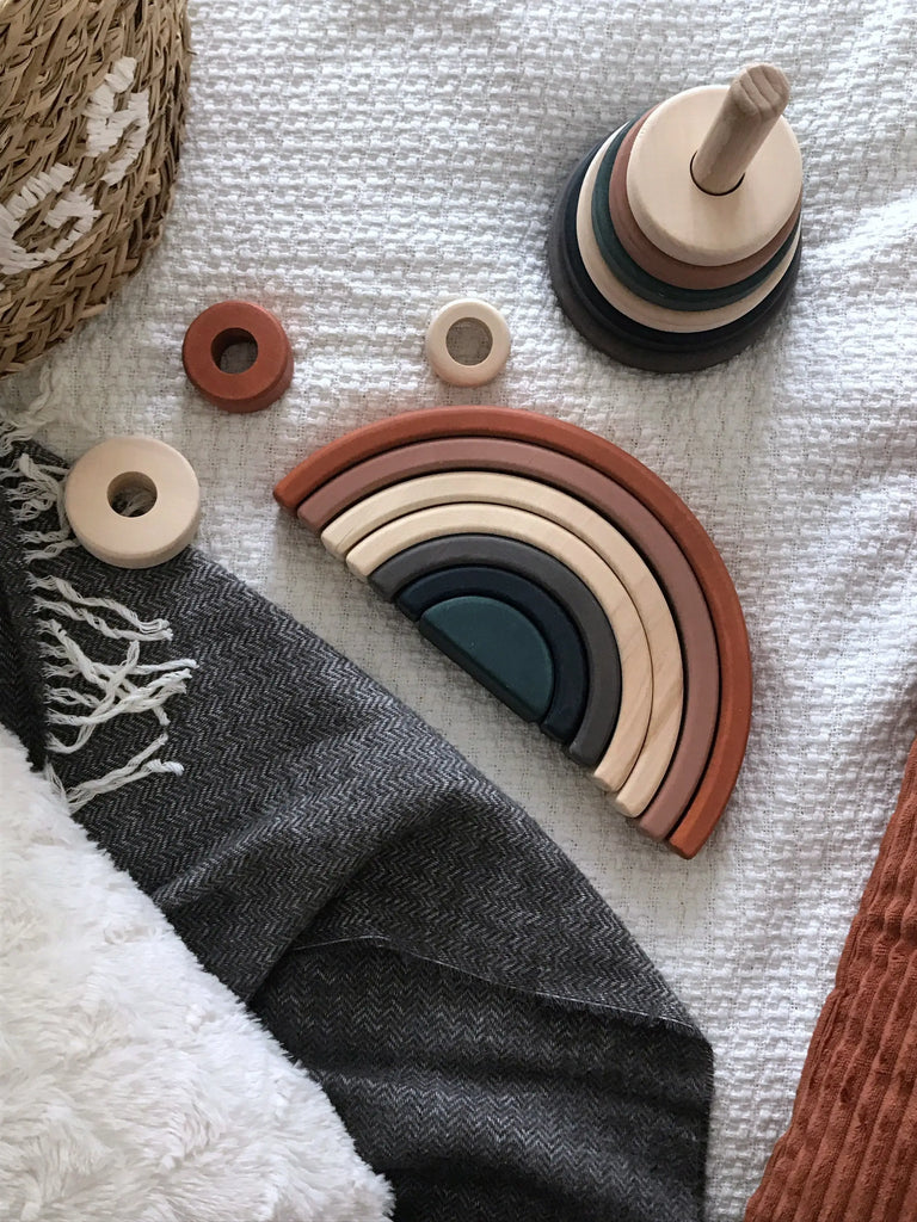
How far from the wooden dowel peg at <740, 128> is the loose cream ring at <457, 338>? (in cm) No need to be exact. 13 cm
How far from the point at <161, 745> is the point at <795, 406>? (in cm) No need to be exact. 25 cm
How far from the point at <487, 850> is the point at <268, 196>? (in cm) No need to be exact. 25 cm
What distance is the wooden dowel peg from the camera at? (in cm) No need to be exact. 52 cm
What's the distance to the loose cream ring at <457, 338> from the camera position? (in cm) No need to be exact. 60 cm
